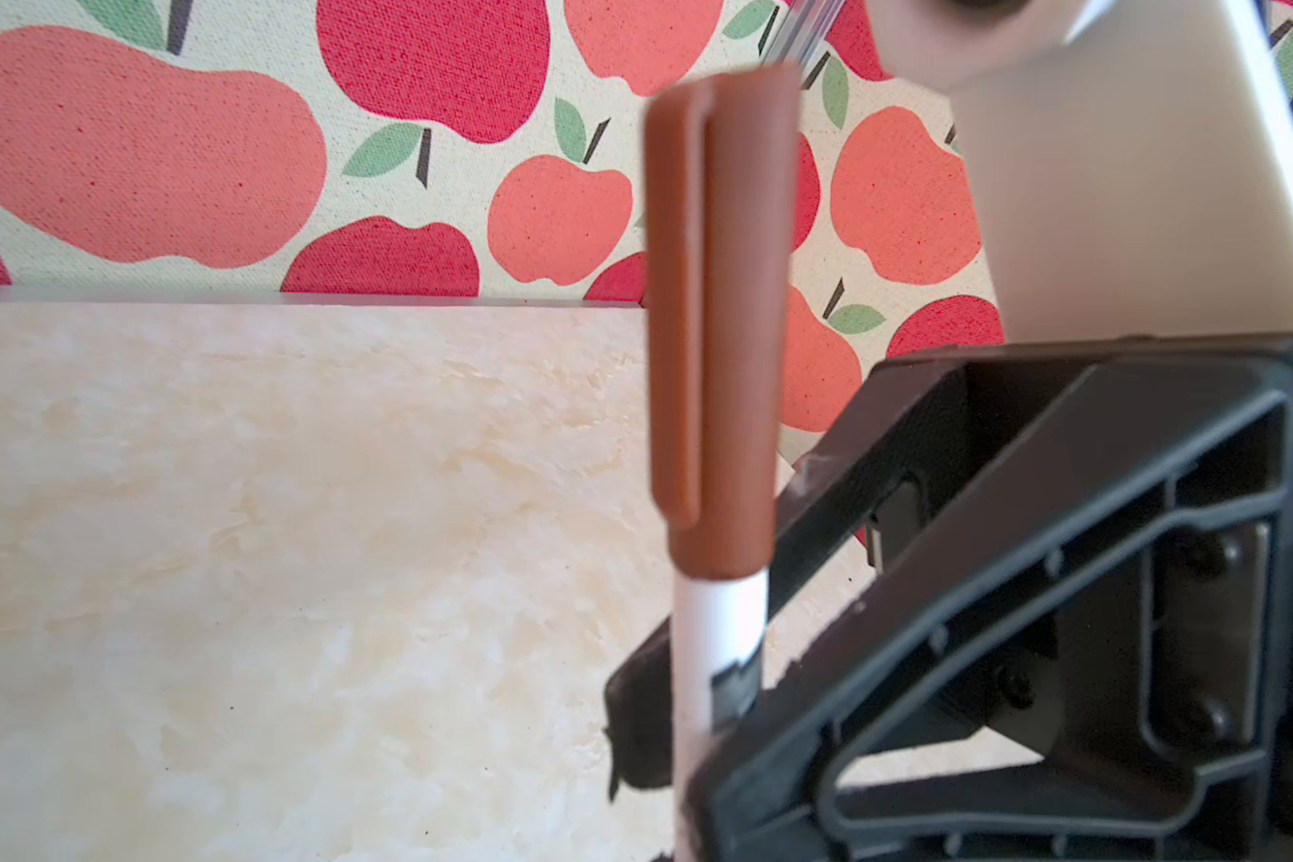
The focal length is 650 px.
The brown cap has a width of 1.2 centimeters.
